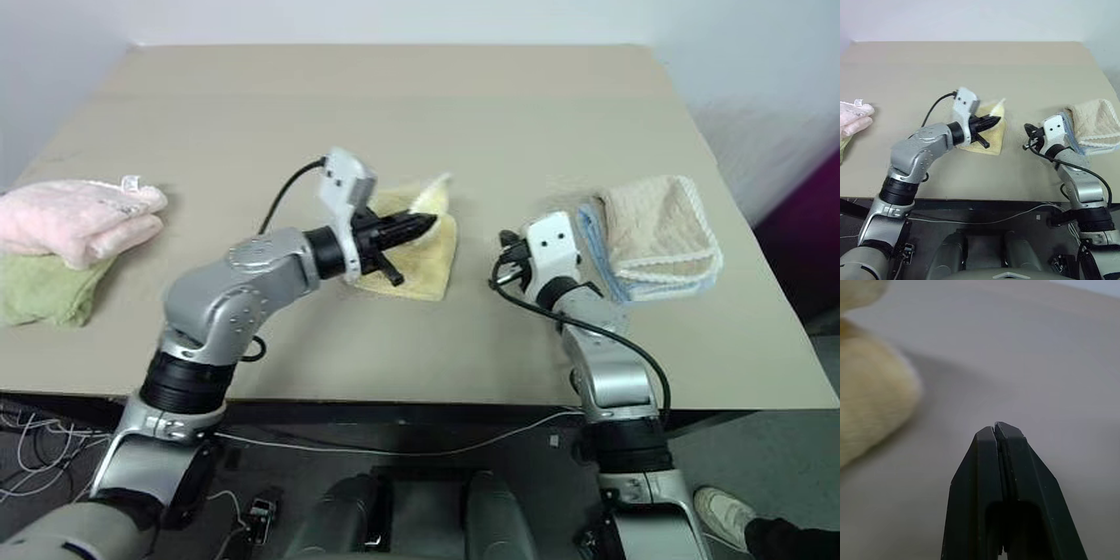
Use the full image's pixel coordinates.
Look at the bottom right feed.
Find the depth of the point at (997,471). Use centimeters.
Roughly 6.5 cm from the viewpoint.

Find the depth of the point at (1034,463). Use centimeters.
Roughly 6.9 cm from the viewpoint.

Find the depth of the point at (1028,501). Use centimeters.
Roughly 5.8 cm from the viewpoint.

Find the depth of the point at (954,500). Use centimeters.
Roughly 6.0 cm from the viewpoint.

